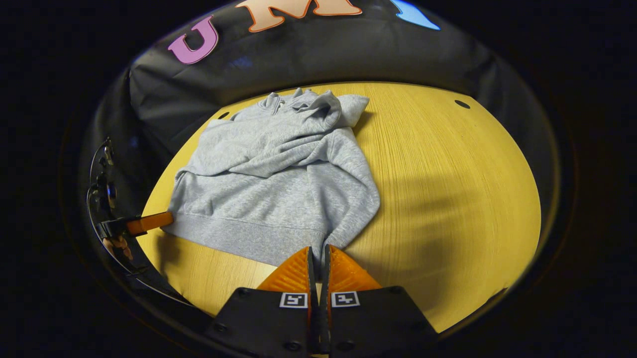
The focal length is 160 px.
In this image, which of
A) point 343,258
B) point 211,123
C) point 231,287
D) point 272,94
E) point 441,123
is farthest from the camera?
point 272,94

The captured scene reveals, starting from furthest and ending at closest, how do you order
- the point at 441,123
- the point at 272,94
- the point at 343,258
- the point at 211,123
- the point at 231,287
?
the point at 272,94 → the point at 211,123 → the point at 441,123 → the point at 231,287 → the point at 343,258

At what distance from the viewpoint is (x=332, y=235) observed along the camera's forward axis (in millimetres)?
160

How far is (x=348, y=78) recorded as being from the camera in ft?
1.299

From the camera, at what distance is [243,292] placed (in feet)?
0.200

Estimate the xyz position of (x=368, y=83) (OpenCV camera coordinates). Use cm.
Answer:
(15.8, -36.0, 39.8)

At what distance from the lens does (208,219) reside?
200mm

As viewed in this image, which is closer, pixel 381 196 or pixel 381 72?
pixel 381 196

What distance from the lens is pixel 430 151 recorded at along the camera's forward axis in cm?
21.5

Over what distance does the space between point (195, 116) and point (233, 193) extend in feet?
2.119

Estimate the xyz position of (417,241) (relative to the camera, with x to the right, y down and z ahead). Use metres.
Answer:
(0.114, 0.077, 0.148)

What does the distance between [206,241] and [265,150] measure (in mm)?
187

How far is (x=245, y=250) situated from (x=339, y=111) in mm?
236

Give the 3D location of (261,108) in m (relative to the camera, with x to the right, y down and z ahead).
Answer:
(-0.164, -0.240, 0.386)

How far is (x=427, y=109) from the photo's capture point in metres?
0.282

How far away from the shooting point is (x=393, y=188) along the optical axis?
19.5 centimetres

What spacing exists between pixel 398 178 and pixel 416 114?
21.2 cm

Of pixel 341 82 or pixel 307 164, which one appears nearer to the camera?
pixel 307 164

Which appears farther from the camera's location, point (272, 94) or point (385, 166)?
point (272, 94)

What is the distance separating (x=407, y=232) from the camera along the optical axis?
0.517 ft

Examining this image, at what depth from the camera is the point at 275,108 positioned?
0.373m

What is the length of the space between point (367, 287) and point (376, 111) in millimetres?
353

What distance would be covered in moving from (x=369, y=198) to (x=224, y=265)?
224mm
